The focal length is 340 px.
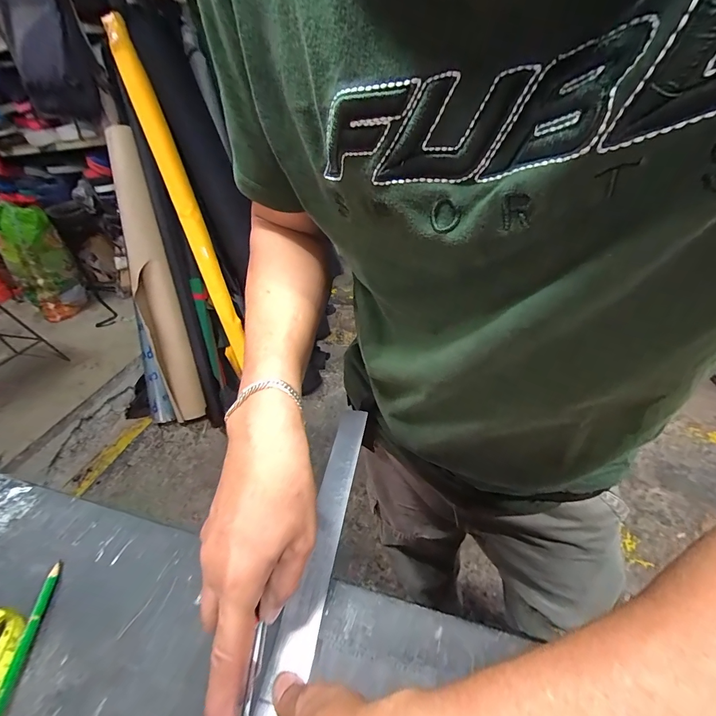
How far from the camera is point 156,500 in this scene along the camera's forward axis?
1.418 m

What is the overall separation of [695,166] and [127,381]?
202.6 cm

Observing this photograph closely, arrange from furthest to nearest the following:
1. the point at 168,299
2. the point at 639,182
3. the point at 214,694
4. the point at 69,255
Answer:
the point at 69,255 → the point at 168,299 → the point at 214,694 → the point at 639,182

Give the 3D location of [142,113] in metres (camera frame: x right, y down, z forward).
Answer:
(-0.842, -0.954, 1.338)

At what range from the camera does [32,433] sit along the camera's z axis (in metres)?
1.528

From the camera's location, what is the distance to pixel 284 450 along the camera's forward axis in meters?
0.229

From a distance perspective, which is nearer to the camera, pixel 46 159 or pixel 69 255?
pixel 46 159

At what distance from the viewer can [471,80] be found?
5.56 inches

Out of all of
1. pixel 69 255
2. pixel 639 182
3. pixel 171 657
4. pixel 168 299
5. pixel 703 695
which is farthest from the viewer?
pixel 69 255

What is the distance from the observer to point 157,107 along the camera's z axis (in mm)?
1379

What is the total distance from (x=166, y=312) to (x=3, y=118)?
4.957 feet

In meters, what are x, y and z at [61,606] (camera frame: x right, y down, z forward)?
(-0.249, 0.209, 0.288)

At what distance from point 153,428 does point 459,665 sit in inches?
73.20

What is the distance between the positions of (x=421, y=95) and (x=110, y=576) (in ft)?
1.398

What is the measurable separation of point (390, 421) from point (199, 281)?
1.491 m

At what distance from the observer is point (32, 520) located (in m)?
0.354

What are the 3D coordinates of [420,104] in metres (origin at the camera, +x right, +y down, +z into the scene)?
(0.028, -0.113, 0.153)

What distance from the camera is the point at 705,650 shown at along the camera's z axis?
0.341ft

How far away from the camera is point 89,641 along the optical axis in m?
0.267

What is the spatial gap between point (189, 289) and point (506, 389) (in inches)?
63.23

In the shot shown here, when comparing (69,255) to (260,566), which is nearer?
(260,566)

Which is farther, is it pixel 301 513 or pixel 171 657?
pixel 171 657

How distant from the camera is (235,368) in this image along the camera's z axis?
167.3 cm
